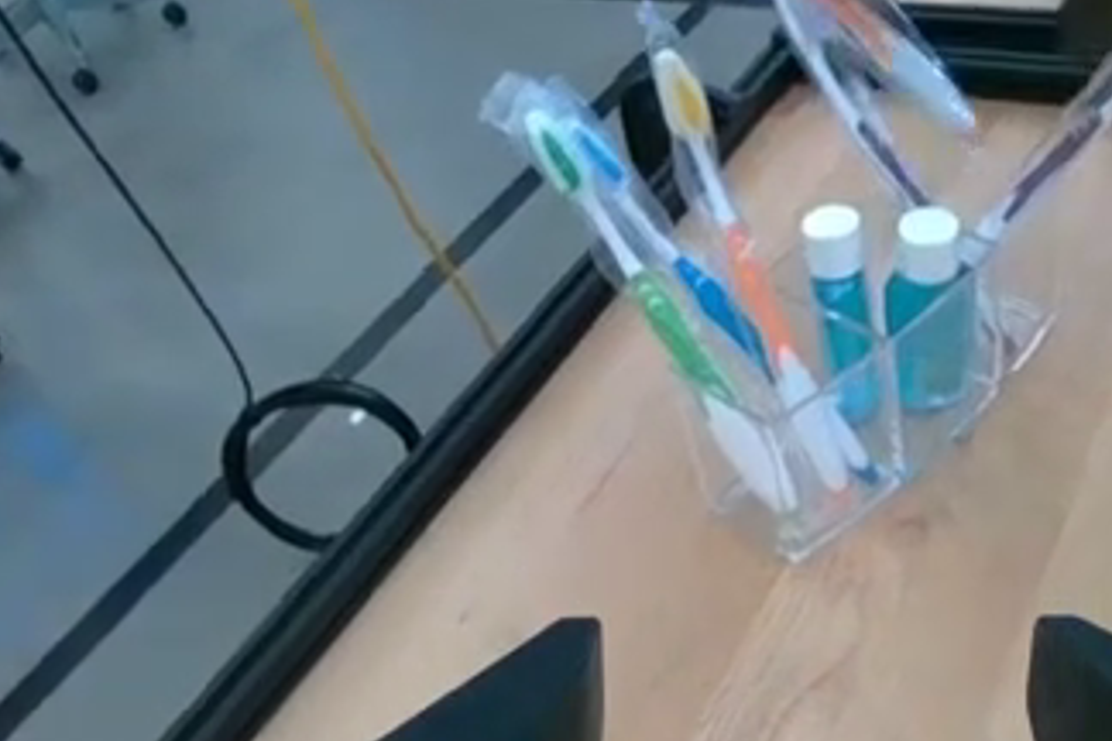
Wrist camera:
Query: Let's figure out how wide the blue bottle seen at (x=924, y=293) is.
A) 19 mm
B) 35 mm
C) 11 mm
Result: B
